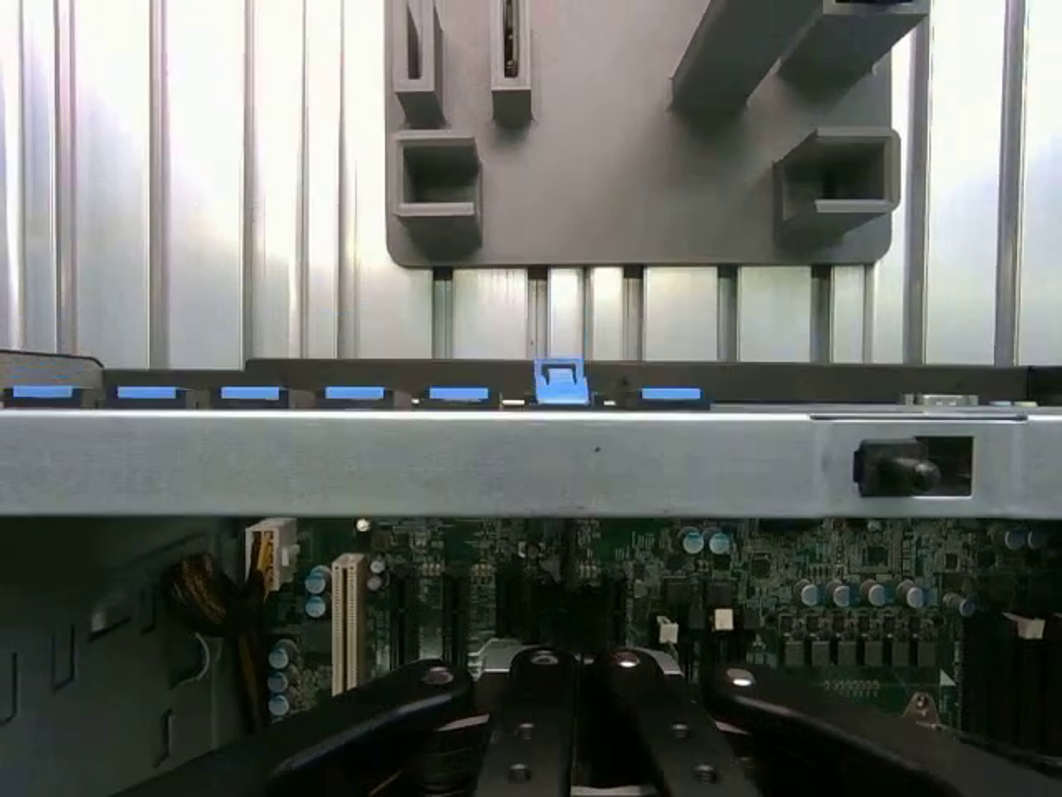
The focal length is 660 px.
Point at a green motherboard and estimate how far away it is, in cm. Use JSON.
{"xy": [860, 606], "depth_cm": 25.4}
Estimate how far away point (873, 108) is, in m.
0.27
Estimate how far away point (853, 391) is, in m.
0.26
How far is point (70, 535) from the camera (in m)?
0.15
